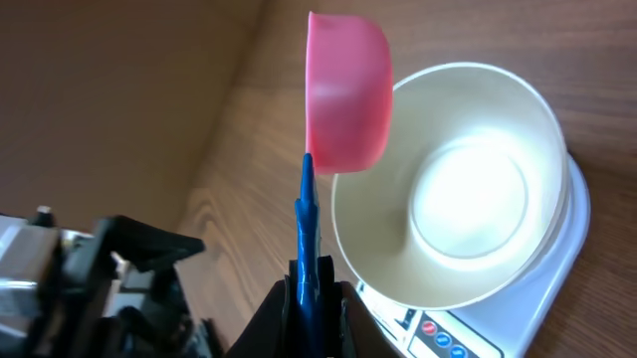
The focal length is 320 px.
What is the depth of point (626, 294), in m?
0.201
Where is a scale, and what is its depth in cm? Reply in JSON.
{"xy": [490, 328], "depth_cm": 23.2}
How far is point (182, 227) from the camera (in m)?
0.896
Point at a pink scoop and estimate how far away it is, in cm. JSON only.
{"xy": [348, 65], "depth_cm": 12.4}
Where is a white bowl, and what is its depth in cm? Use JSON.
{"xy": [445, 215], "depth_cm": 26.6}
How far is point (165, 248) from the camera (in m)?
0.282
